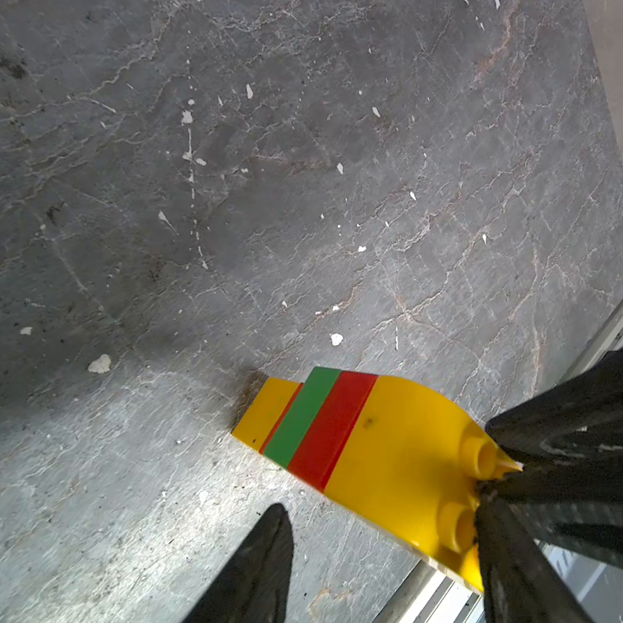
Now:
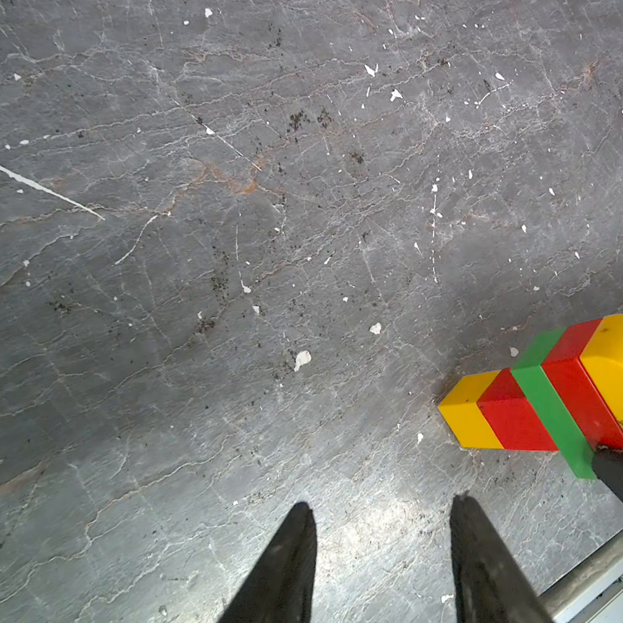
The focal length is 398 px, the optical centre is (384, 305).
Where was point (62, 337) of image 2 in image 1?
out of view
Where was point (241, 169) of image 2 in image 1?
out of view
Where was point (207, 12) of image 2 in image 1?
out of view
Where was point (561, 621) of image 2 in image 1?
[411, 620]
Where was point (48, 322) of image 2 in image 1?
out of view
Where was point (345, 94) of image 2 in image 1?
out of view
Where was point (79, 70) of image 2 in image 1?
out of view
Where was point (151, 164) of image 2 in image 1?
out of view
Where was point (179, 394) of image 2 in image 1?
out of view
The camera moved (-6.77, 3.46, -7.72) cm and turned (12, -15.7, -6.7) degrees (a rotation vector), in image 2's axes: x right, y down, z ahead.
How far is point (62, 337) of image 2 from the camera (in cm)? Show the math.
Same point in image 1: out of view, so can't triangulate
Estimated depth ≈ 19.5 cm
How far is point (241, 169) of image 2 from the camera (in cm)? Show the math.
Same point in image 1: out of view, so can't triangulate
Estimated depth ≈ 24.5 cm
